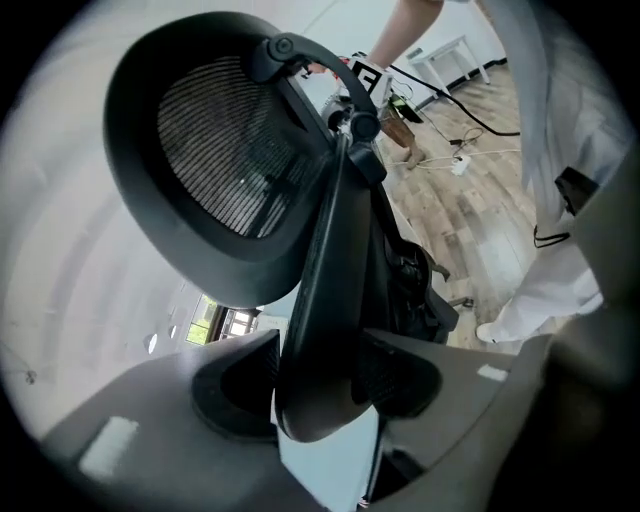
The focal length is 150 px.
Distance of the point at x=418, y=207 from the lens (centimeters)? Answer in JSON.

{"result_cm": 116.4}

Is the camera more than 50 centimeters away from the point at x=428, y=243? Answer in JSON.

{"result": true}

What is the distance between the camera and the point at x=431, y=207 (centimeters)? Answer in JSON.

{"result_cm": 105.8}

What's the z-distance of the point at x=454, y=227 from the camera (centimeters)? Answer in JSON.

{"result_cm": 86.0}

